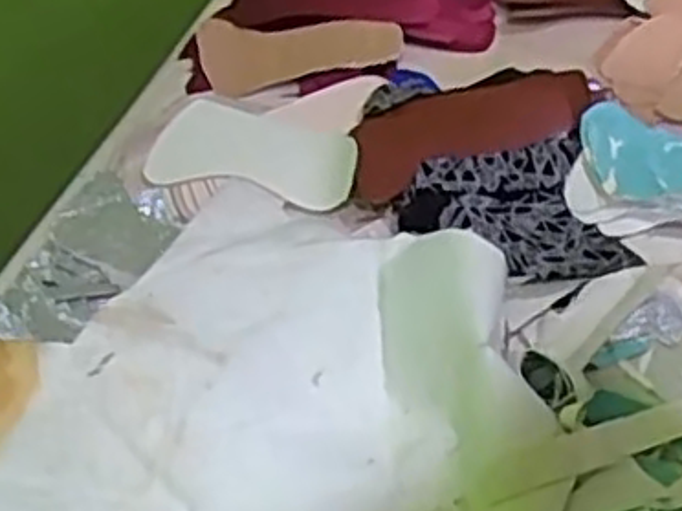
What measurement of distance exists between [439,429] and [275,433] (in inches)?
3.96

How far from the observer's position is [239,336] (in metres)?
0.728

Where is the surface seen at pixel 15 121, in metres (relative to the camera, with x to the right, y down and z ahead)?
(-0.382, -0.157, 1.329)

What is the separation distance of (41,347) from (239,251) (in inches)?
5.95

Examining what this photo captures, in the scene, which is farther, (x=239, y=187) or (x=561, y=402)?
(x=239, y=187)

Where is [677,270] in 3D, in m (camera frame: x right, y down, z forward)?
(0.232, 0.010, 0.744)

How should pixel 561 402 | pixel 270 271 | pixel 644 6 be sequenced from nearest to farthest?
1. pixel 561 402
2. pixel 270 271
3. pixel 644 6

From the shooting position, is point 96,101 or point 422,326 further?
point 96,101

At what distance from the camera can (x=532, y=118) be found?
0.827 metres

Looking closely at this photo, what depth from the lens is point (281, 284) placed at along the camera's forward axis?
0.753m

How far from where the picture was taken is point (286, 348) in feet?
2.370

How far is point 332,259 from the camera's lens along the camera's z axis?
762 millimetres

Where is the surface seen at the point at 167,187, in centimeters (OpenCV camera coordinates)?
(-12.6, -4.9, 81.3)

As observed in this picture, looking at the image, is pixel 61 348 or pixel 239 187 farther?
pixel 239 187

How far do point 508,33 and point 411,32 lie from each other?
0.083m

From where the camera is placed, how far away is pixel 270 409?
68.2cm

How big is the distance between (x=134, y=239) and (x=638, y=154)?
36.4 centimetres

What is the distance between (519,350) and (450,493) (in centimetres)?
10.7

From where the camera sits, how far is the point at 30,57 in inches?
51.46

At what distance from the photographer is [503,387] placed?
25.30 inches

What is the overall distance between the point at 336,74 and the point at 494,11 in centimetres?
15.7

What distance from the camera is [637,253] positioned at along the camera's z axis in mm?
757

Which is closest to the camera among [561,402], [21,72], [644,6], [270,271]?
[561,402]
